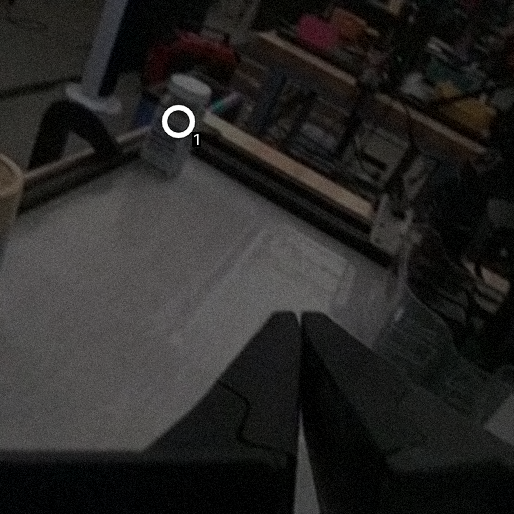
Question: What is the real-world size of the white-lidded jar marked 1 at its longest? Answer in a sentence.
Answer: That's around 11.2 cm.

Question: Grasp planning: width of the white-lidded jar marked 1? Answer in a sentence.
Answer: That'd be about 5.0 cm.

